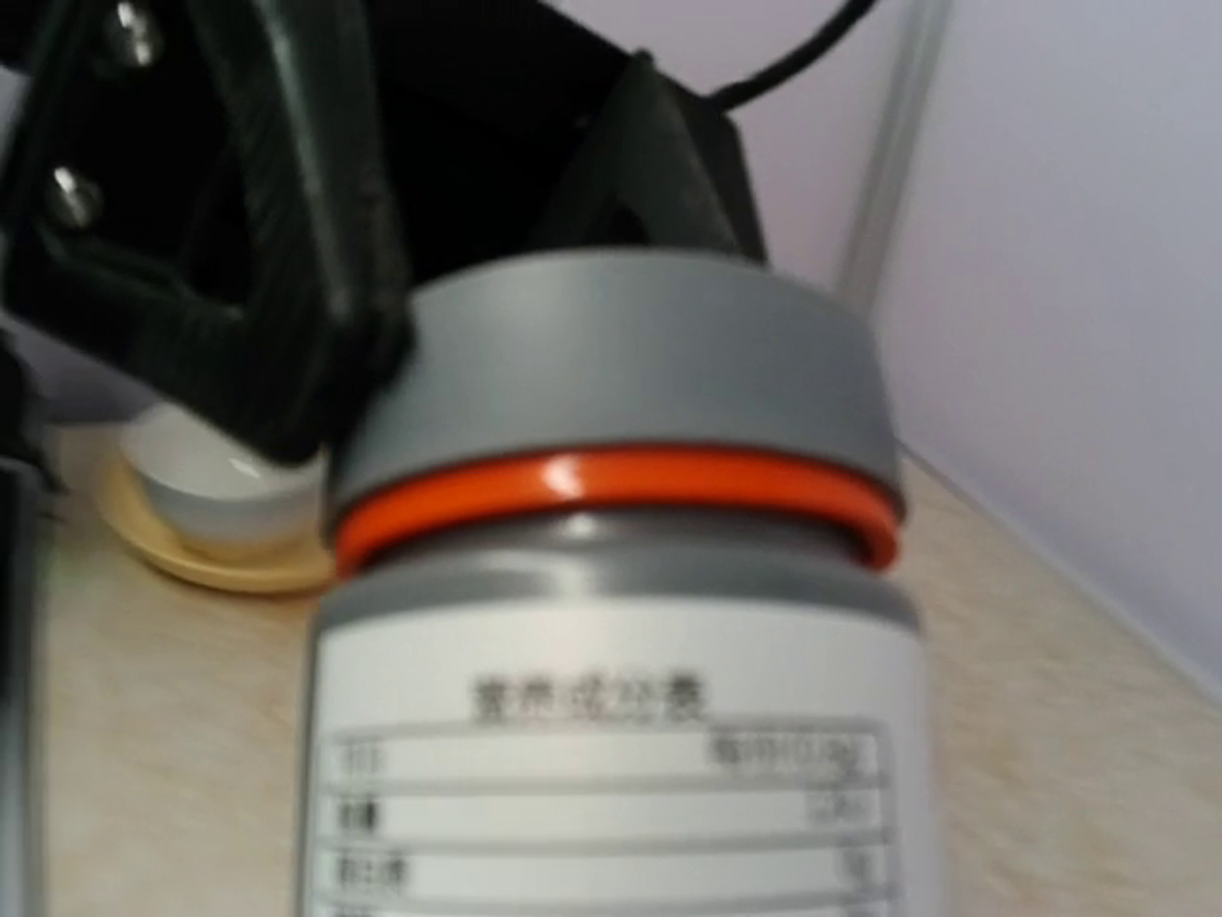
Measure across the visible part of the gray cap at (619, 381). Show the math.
Physical size ≈ 3.8 cm
Edges: (388, 384), (881, 378)
Size in the image = √((881 - 388)² + (384 - 378)²) = 493 px
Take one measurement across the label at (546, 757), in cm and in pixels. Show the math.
Physical size ≈ 4.2 cm
Edges: (312, 757), (928, 757)
Size in the image = 928 - 312 = 616 px
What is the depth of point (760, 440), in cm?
6.4
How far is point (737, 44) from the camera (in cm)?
78.6
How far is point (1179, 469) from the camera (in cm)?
66.4
